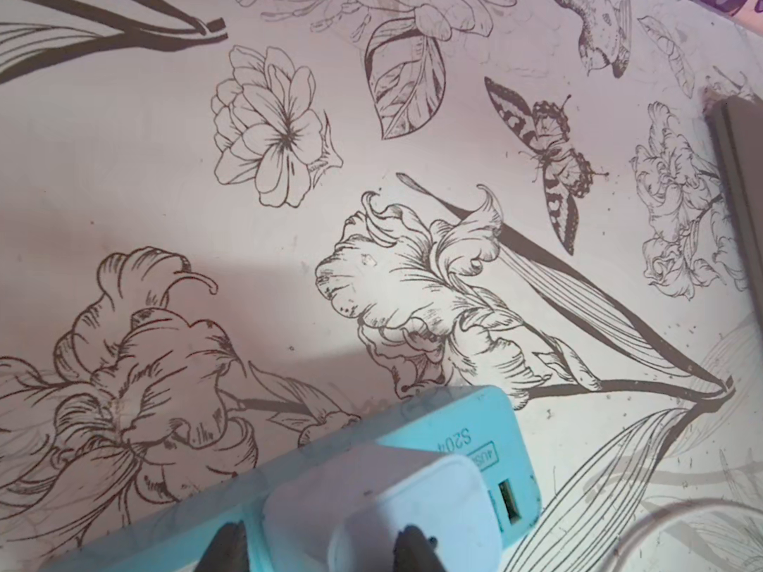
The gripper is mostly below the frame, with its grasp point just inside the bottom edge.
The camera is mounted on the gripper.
**Question:** What's the horizontal offset of the blue power strip at column 458, row 420 from the tool tip in this view, in centimeters?
**Answer:** right 4.7 centimeters

**Question:** Depth to the blue power strip at column 458, row 420, please. Use centimeters.
**Answer:** approx. 16.2 centimeters

